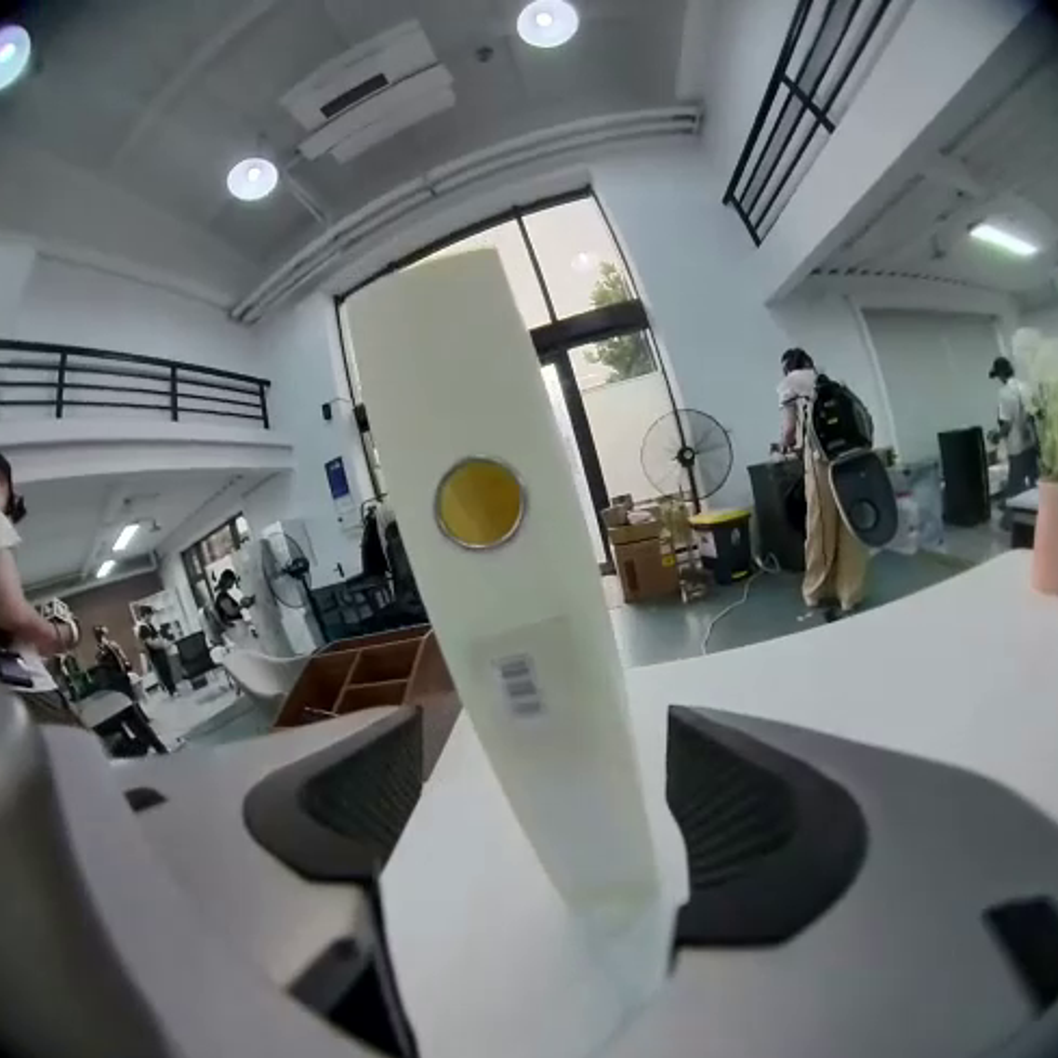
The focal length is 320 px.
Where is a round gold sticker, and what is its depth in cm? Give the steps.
Pixel: (483, 505)
Opposite edges: (480, 457), (480, 548)
Size in the image = 548 - 457 = 91 px
True size ≈ 2.8 cm
Depth = focal length * true size / size in the image = 320 * 2.8 / 91 = 9.8 cm
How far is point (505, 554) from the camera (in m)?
0.100
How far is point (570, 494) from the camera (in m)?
0.100
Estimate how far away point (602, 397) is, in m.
3.040
